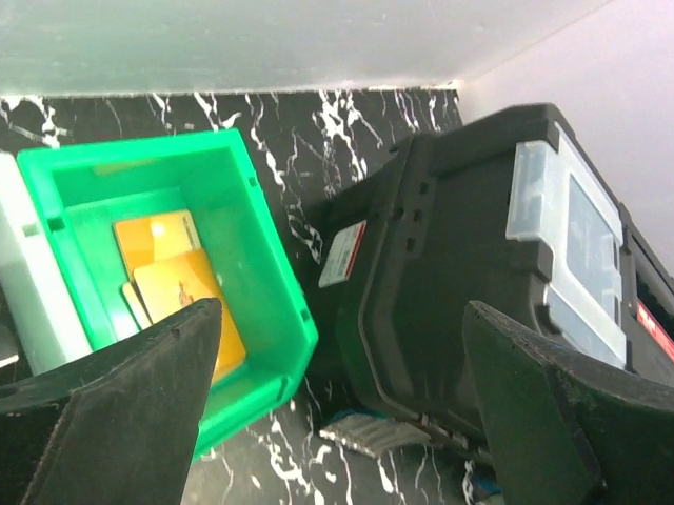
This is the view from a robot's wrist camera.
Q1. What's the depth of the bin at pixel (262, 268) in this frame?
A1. 29.3 cm

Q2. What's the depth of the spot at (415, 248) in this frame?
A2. 29.0 cm

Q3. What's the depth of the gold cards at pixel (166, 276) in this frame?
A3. 30.9 cm

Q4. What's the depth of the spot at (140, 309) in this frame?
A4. 29.3 cm

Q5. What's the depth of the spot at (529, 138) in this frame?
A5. 27.6 cm

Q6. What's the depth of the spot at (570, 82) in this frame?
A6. 57.8 cm

